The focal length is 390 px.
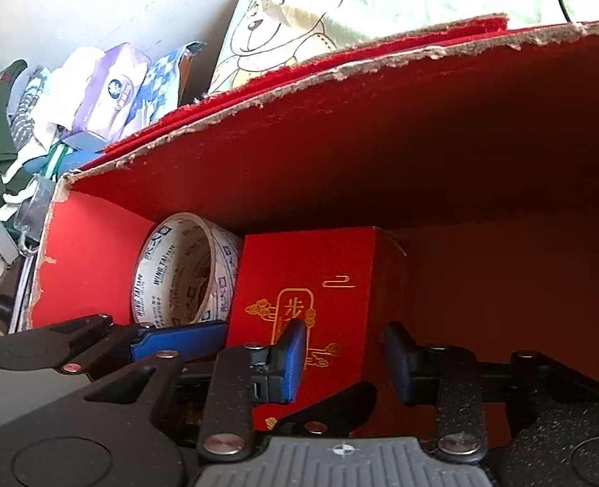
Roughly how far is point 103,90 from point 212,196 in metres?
0.397

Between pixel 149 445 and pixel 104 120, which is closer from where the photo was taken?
pixel 149 445

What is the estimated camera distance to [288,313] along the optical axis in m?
0.191

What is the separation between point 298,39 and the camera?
0.333 metres

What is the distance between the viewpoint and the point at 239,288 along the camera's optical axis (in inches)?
8.33

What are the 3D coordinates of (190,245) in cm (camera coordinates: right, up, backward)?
(-7.5, -0.2, -26.8)

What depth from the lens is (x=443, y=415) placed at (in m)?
0.062

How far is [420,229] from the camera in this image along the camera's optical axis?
212 millimetres

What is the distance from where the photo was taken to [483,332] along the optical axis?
0.178 m

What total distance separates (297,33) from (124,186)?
0.758 ft

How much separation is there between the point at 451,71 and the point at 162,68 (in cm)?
51.0

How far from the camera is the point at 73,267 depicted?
0.211 meters

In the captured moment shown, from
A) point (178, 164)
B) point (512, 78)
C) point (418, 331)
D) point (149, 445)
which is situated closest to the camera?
point (149, 445)

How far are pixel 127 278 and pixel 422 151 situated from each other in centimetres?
19.8

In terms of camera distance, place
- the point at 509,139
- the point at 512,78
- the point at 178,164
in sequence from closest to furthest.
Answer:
the point at 512,78
the point at 509,139
the point at 178,164

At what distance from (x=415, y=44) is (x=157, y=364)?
0.343 ft

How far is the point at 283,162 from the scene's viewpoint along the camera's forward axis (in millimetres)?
162

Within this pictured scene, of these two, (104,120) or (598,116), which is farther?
(104,120)

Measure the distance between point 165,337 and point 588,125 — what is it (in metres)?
0.193

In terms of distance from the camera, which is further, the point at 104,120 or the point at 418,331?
the point at 104,120

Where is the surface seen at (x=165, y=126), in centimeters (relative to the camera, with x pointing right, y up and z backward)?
(-5.6, 4.7, -15.4)

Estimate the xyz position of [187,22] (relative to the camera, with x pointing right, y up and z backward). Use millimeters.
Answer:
(-185, 343, -546)

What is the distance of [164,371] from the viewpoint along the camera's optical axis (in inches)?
3.24
